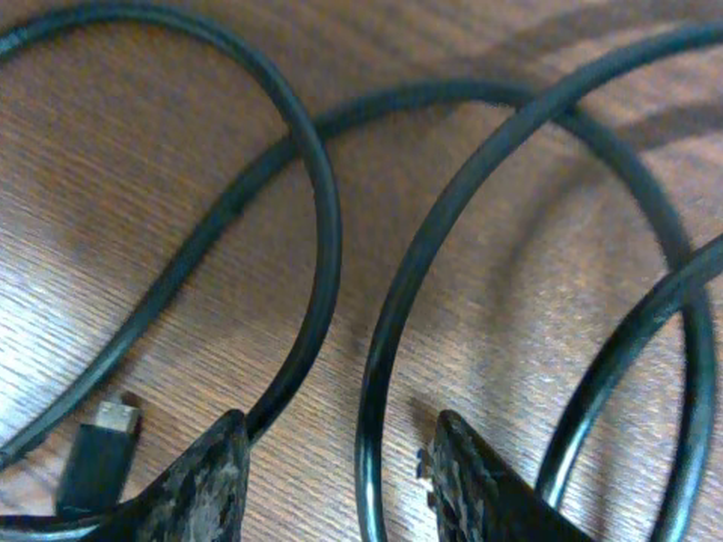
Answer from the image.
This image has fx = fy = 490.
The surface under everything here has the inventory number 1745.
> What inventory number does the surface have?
1745
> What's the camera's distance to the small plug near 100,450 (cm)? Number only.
13
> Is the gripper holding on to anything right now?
No, its fingers look open
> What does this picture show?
It shows a close-up of dark cable looping over a brown wood-grain surface, with a small connector at the lower left and two dark ridged gripper fingers at the bottom edge.
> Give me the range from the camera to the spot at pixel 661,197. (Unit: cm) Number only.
12
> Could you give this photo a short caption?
A dark cable loops across a brown wood-grain surface in front of two gripper fingers.
